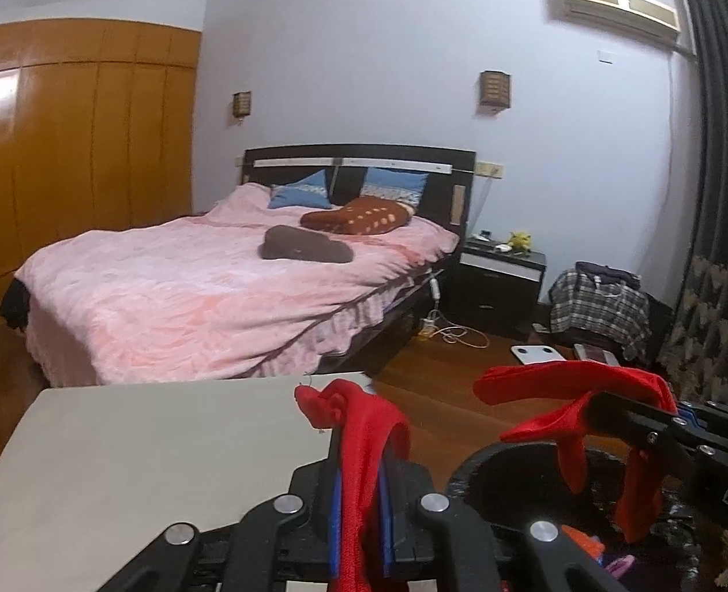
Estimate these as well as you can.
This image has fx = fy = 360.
> Can you tell me which is farther away, the red glove at pixel (365,459) or the black trash bin at pixel (479,465)?
The more distant is the black trash bin.
> Can you tell me which is farther away, the point at (96,128) or the point at (462,517)?
The more distant is the point at (96,128).
> Can you tell me which is farther away, the beige table at pixel (139,459) or the point at (394,447)?
The more distant is the beige table at pixel (139,459).
> Can you tell me which is farther away, the point at (430,522) or the point at (271,142)?
The more distant is the point at (271,142).
> Can you tell me which is farther away, the point at (570,80) or the point at (127,452)?
The more distant is the point at (570,80).
> what's the real distance the beige table at pixel (139,459) to the point at (271,142)
Roughly 286.1 centimeters in a straight line.
